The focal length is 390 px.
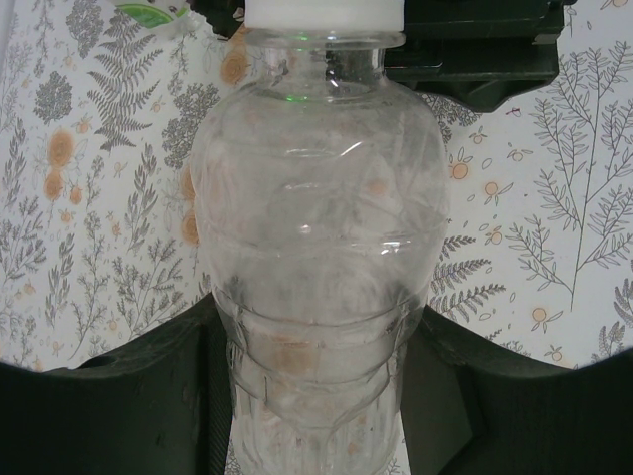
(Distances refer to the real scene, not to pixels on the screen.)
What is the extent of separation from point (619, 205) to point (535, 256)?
56 mm

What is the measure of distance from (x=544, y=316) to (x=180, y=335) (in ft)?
0.811

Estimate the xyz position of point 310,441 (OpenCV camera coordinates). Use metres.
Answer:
(-0.002, 0.061, 0.116)

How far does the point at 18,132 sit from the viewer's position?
1.489 feet

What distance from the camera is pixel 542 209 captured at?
25.9 centimetres

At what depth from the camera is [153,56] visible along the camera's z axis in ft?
1.254

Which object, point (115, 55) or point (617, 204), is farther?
point (115, 55)

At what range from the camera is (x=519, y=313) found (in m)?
0.262

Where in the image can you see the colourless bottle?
(315, 228)

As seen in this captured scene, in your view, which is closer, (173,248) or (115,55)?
(173,248)

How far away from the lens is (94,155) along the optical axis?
407 mm

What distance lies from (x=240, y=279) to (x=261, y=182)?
2.6 centimetres

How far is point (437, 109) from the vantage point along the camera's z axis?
28.4cm

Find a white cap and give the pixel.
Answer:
(323, 10)

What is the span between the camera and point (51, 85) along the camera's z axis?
0.435 metres

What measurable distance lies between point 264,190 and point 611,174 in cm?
25.0

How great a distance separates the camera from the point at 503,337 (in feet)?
0.870

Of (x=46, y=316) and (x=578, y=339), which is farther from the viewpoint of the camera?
(x=46, y=316)

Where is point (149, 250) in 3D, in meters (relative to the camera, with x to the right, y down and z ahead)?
(-0.162, 0.012, 0.377)
